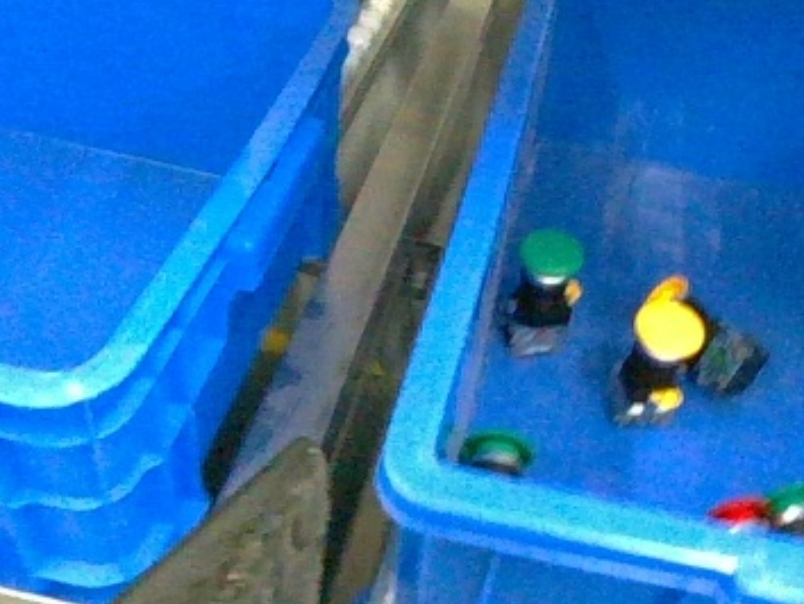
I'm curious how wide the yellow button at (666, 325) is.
around 3.8 centimetres
